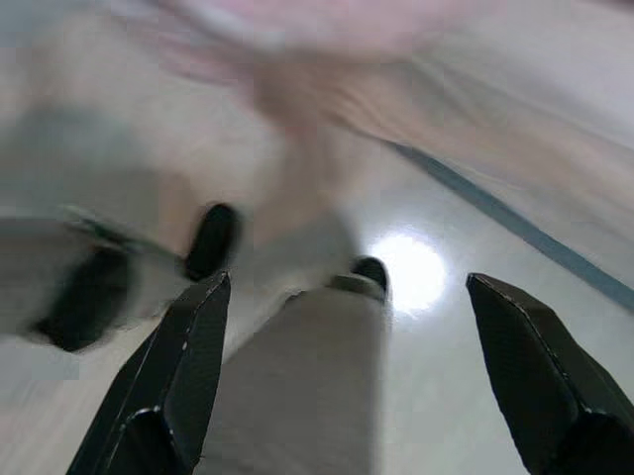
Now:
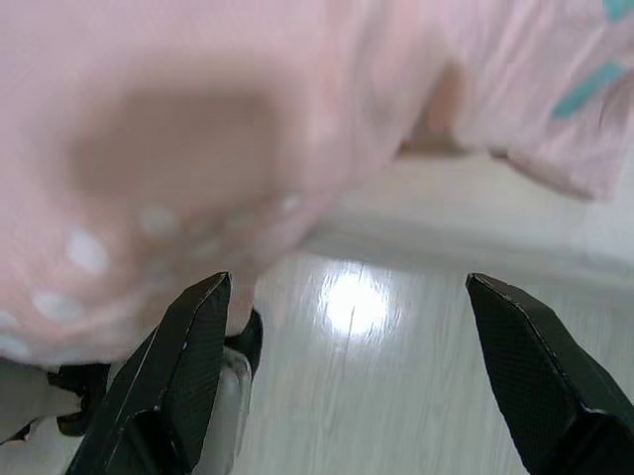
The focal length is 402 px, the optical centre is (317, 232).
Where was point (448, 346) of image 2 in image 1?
hidden
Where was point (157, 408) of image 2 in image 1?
on the gripper
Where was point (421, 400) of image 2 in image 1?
[425, 347]
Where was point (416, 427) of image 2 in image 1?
[409, 371]
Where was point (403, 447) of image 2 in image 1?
[388, 384]
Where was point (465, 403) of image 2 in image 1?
[468, 368]
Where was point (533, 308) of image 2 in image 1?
on the gripper
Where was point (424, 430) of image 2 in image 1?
[416, 377]
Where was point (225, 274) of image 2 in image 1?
on the gripper
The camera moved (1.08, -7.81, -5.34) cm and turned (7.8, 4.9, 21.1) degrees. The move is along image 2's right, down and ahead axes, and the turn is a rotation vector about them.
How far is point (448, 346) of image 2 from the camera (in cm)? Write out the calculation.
In image 1: hidden, so can't triangulate
Estimated depth ≈ 63.9 cm
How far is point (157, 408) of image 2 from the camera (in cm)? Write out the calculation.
In image 1: it moves with the camera, so can't triangulate
Estimated depth ≈ 6.6 cm
